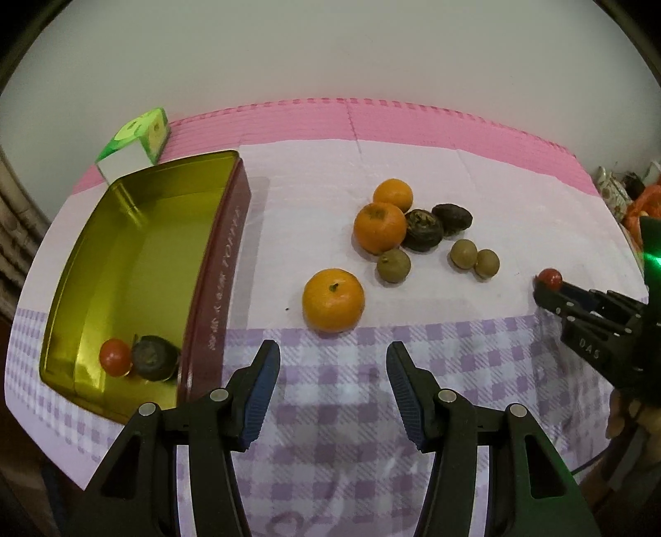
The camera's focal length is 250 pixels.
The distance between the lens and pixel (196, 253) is 20.6 cm.
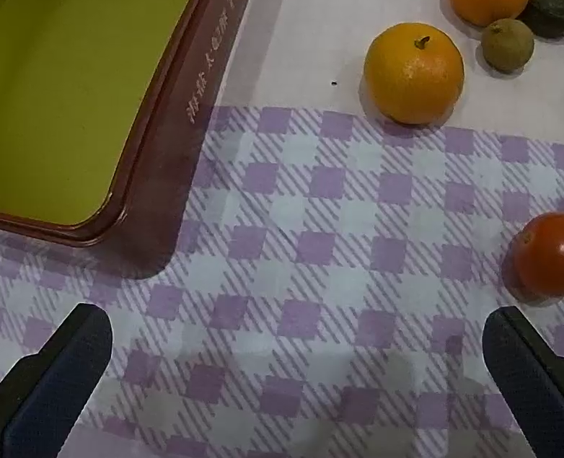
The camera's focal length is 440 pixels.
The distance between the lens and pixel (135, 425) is 14.5 cm.
